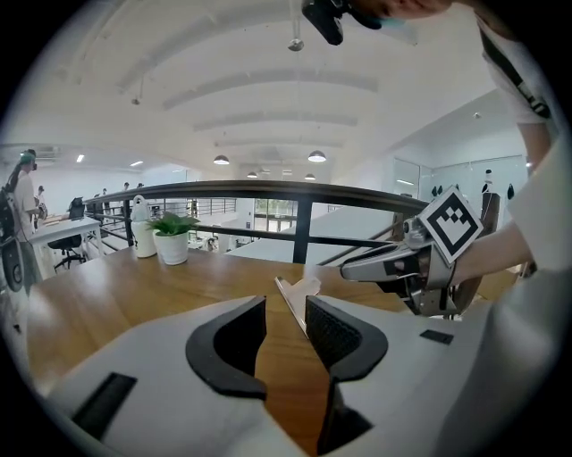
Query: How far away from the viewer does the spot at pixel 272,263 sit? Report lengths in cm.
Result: Estimated at 44.2 cm.
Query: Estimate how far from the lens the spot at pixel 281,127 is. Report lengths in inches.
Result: Depth: 148.0 in.
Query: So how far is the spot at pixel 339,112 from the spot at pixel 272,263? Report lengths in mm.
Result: The distance is about 4337 mm.
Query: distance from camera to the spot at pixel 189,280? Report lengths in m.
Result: That's 0.293 m.
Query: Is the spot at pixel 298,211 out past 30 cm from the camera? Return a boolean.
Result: true
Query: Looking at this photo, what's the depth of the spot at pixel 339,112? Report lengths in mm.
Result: It's roughly 2865 mm from the lens.
